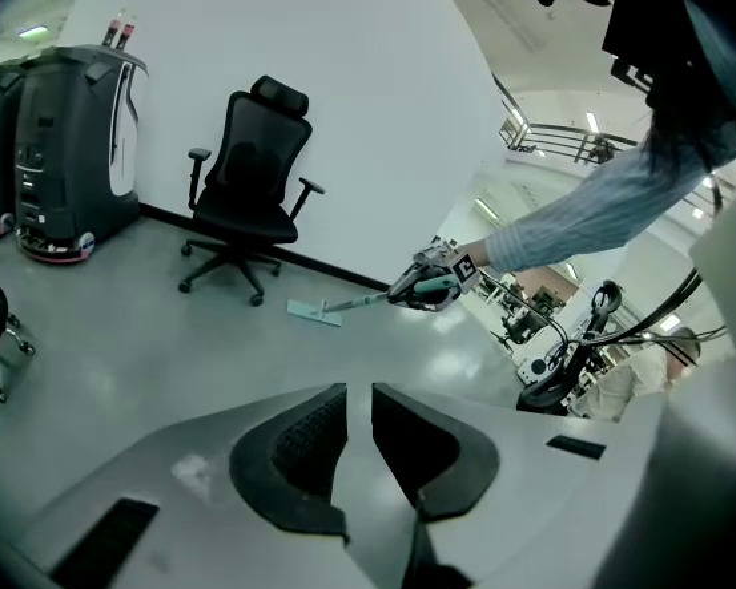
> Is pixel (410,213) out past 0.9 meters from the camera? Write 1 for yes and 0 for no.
1
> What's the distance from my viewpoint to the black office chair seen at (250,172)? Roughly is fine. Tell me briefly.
The black office chair seen at (250,172) is at a depth of 1.0 meters.
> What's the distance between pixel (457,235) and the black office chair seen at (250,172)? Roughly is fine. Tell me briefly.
As the crow flies, pixel (457,235) to the black office chair seen at (250,172) is 5.0 meters.
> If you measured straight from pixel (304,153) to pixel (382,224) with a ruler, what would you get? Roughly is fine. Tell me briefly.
Between pixel (304,153) and pixel (382,224), the distance is 0.8 meters.
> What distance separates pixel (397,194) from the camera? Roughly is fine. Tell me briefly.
Pixel (397,194) is at a depth of 1.5 meters.
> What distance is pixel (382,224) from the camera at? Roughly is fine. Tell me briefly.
Relative to the camera, pixel (382,224) sits at a depth of 1.6 meters.
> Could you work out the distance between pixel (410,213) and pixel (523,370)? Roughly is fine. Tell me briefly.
Measured in 3D, the distance from pixel (410,213) to pixel (523,370) is 2.2 meters.
